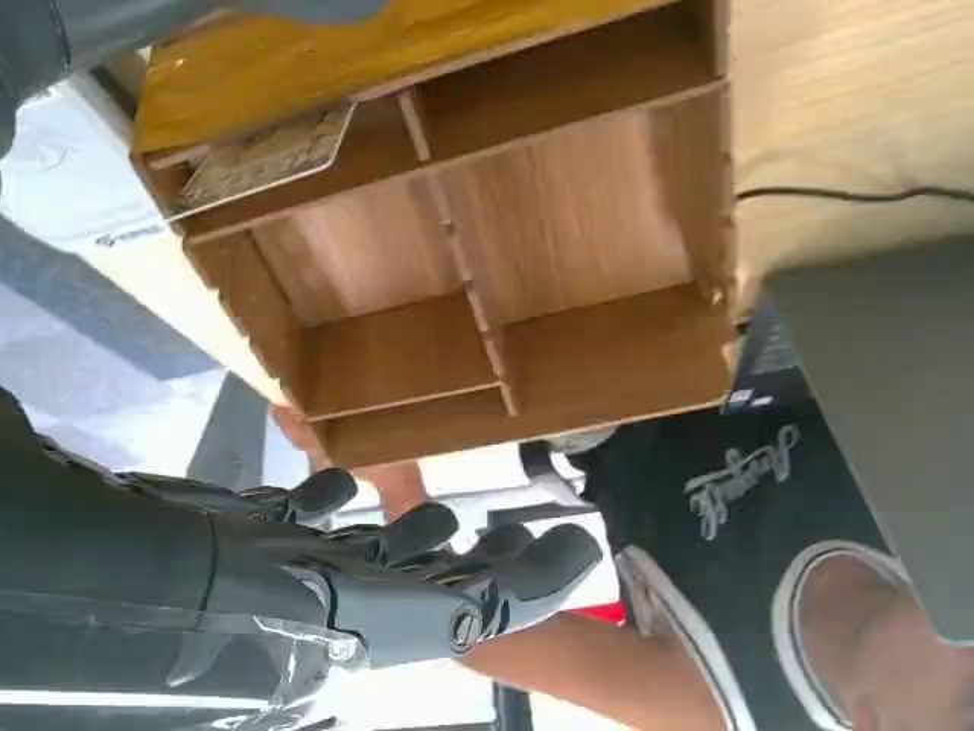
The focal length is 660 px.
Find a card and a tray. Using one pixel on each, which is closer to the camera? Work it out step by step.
Card: pixel (267, 154), depth: about 20.3 cm
Tray: pixel (496, 229), depth: about 29.9 cm
Compare the depths: 20.3 < 29.9
Closer: card
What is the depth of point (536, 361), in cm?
31.9
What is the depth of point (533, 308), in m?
0.326
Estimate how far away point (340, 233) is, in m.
0.302
